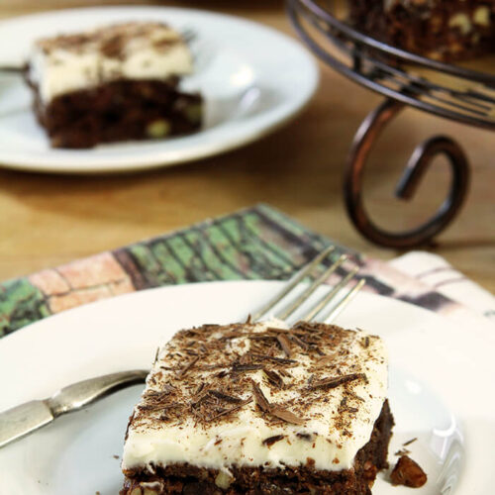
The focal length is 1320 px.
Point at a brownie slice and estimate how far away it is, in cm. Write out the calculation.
Position in the image: (114, 85)
Edges: (33, 87), (197, 93)
Apparent size = sqrt((197 - 33)**2 + (93 - 87)**2) = 164 px
Real size ~ 6.7 cm
Depth = focal length * real size / apparent size = 1320 * 6.7 / 164 = 53.9 cm
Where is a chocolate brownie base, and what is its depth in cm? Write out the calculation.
Position in the image: (119, 114)
Edges: (40, 120), (202, 106)
Apparent size = sqrt((202 - 40)**2 + (120 - 106)**2) = 163 px
Real size ~ 6.7 cm
Depth = focal length * real size / apparent size = 1320 * 6.7 / 163 = 54.3 cm
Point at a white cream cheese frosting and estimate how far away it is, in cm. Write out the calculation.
Position in the image: (247, 430)
Edges: (132, 418), (385, 380)
Apparent size = sqrt((385 - 132)**2 + (418 - 380)**2) = 256 px
Real size ~ 6.0 cm
Depth = focal length * real size / apparent size = 1320 * 6.0 / 256 = 30.9 cm
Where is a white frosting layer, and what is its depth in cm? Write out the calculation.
Position in the image: (256, 430)
Edges: (124, 455), (385, 394)
Apparent size = sqrt((385 - 124)**2 + (455 - 394)**2) = 268 px
Real size ~ 6.2 cm
Depth = focal length * real size / apparent size = 1320 * 6.2 / 268 = 30.5 cm
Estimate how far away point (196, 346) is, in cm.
33.1
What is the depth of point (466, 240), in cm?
46.3
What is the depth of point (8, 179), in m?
0.505
